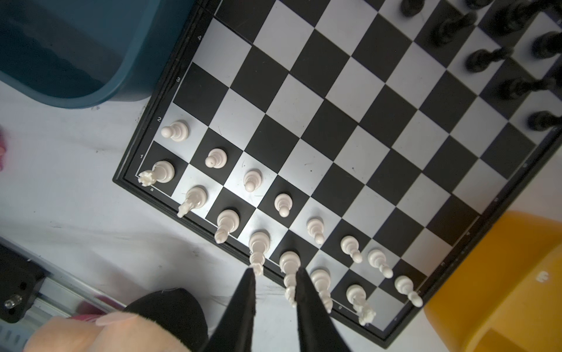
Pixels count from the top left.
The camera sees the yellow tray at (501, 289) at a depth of 152 millimeters.
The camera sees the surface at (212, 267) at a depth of 215 millimeters.
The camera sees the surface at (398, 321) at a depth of 203 millimeters.
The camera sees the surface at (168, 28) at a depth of 136 millimeters.
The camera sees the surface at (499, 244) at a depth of 170 millimeters.
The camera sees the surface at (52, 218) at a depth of 207 millimeters.
